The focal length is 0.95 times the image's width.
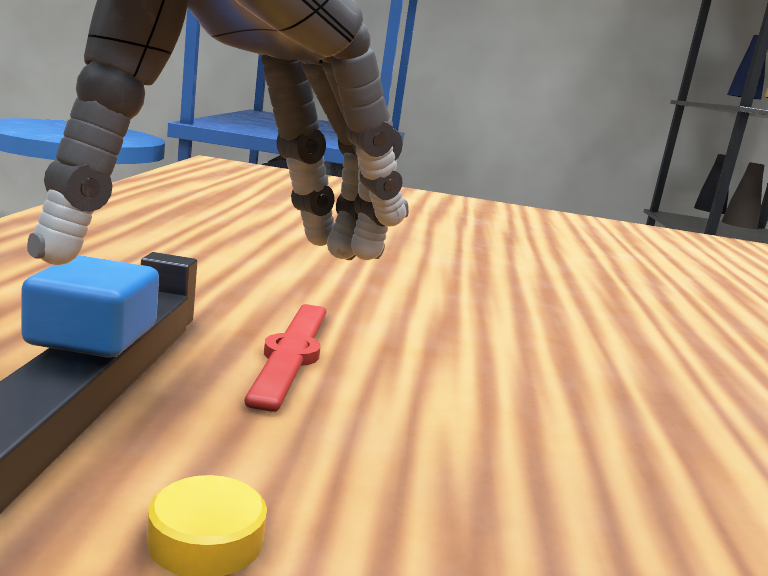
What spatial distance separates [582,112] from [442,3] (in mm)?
786

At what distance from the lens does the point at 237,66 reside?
334.6 centimetres

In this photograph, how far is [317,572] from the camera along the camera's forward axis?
274mm

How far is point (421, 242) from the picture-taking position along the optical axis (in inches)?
33.24

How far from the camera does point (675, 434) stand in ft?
1.440

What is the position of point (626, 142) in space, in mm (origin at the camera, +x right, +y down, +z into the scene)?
(1095, -657, 3310)

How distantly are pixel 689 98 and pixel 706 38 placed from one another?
25.5 centimetres

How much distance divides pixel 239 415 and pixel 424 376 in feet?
0.436

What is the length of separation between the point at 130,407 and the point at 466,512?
177 mm

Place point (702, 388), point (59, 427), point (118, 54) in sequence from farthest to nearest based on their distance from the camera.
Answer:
point (702, 388) > point (59, 427) > point (118, 54)

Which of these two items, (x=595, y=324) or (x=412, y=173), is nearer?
(x=595, y=324)

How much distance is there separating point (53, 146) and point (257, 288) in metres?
1.537

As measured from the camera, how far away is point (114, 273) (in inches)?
14.58

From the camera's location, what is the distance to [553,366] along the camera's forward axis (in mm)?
519

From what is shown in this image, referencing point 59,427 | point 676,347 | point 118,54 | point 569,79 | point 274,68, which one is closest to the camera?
point 118,54

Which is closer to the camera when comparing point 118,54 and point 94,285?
point 118,54

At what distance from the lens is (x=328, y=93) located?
0.247m

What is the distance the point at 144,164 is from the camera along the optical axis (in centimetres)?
350.3

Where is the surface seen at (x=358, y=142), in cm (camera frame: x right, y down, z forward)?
(-0.8, -4.5, 22.8)

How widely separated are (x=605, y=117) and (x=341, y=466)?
3222 mm

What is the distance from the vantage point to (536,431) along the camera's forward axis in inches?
16.36

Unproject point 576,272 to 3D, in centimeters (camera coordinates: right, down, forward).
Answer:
(21.3, -1.7, 81.2)
